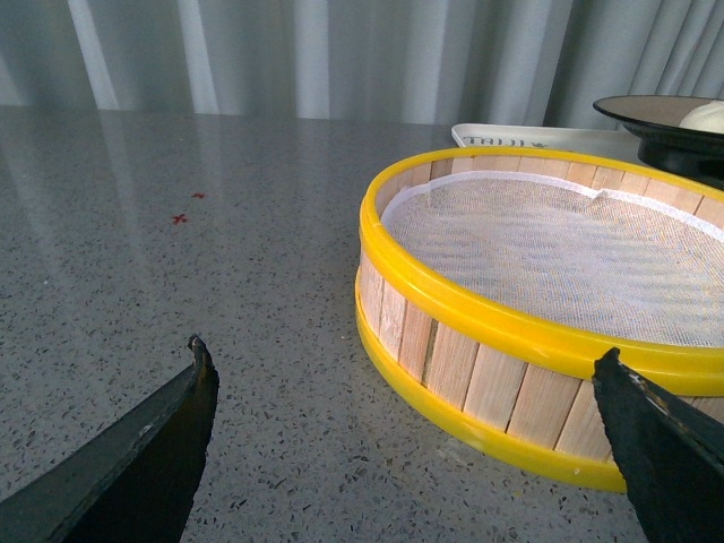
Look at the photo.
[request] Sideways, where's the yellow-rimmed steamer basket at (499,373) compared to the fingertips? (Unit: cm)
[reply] 4.1 cm right or so.
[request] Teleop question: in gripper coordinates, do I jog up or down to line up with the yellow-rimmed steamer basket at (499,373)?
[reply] Go down.
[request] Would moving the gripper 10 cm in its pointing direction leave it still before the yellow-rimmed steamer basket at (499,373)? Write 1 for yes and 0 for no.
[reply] 0
